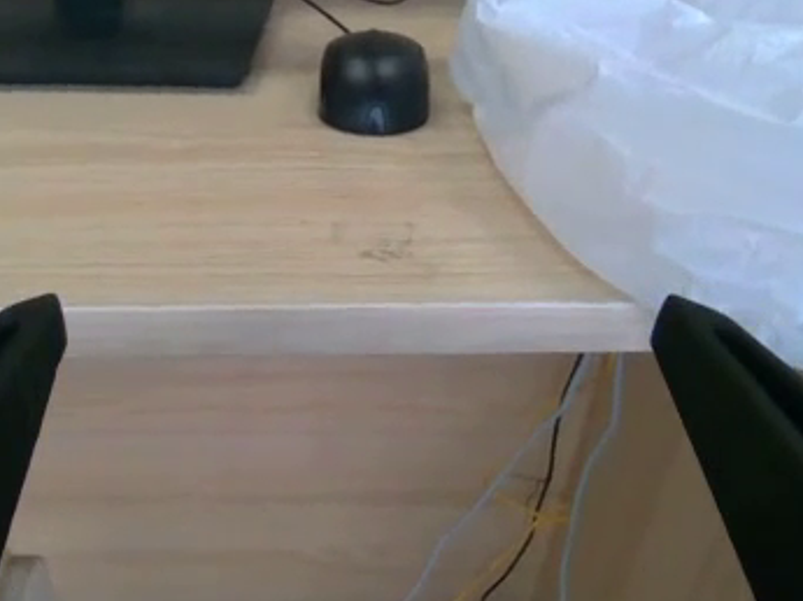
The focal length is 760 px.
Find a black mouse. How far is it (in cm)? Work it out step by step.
Location: (373, 66)
Endpoints: (322, 82), (429, 82)
Size in the image = 429 − 322 = 107 px
True size ≈ 4.8 cm
Depth = focal length × true size / size in the image = 760 × 4.8 / 107 = 34.1 cm
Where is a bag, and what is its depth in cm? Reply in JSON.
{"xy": [766, 129], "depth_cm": 18.6}
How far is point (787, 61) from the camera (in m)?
0.19
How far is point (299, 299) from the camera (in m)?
0.23
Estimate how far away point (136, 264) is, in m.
0.24
